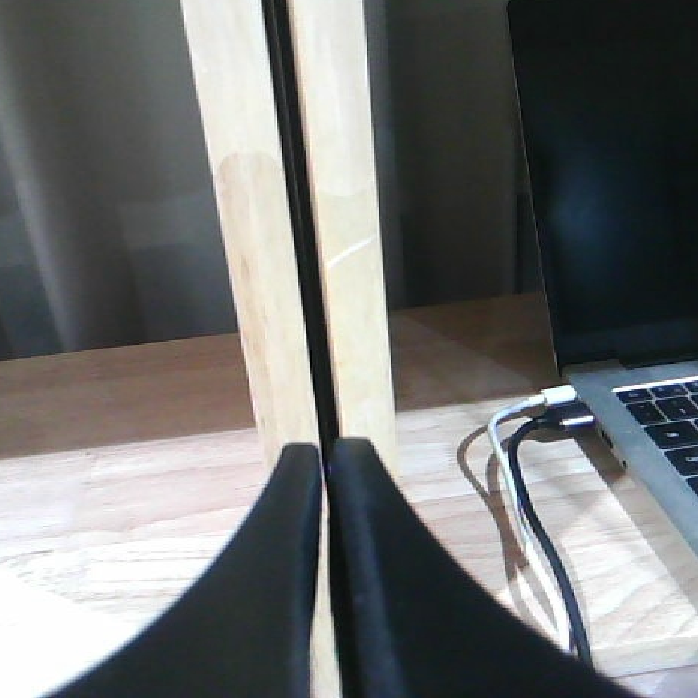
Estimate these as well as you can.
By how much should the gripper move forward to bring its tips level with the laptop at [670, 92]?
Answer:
13 in more.
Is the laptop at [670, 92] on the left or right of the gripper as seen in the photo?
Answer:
For the laptop at [670, 92], it's right.
